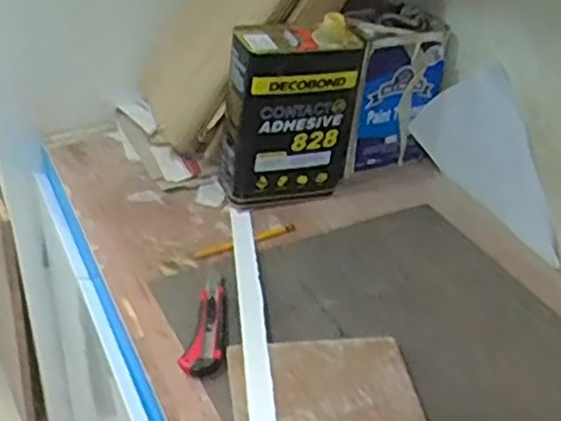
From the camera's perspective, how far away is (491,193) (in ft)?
3.53

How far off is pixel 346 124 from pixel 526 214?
0.917 feet

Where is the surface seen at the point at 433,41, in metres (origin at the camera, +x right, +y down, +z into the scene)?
(0.223, -0.247, 1.088)

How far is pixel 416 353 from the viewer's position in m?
0.88

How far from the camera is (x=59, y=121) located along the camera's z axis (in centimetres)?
123.7

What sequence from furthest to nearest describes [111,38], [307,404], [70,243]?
[111,38]
[70,243]
[307,404]

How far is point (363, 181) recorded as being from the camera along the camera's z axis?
114.9cm

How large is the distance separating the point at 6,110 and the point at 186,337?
2.054ft

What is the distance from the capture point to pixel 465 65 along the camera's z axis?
1.05m

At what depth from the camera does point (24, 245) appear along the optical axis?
1.35 m

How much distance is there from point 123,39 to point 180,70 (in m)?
0.18

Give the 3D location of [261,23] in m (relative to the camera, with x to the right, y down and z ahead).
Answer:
(-0.026, -0.257, 1.018)

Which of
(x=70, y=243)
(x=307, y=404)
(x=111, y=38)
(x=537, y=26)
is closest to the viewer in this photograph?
(x=307, y=404)

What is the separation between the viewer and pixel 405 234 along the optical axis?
105.4cm

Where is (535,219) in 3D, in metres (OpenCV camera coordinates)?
(0.346, 0.013, 1.017)

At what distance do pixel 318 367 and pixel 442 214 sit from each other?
417 mm

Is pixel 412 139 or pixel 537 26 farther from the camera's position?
pixel 412 139

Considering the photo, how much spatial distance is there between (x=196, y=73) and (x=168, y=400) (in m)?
0.50

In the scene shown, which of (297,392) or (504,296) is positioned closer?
(297,392)

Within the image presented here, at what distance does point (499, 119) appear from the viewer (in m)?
1.02

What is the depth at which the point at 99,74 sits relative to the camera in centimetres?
124.0

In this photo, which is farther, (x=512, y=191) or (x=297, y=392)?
(x=512, y=191)

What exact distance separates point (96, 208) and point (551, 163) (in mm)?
634
